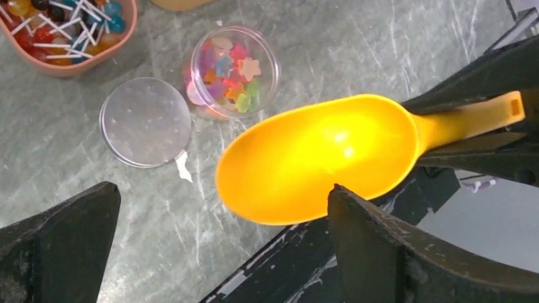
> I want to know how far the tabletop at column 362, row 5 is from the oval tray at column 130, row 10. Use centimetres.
30.6 centimetres.
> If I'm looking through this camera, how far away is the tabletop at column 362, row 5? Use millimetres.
498 millimetres.
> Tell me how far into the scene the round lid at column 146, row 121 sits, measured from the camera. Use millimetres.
361 millimetres.
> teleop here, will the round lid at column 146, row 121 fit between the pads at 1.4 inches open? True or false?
False.
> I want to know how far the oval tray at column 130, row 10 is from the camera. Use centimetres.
33.5 centimetres.
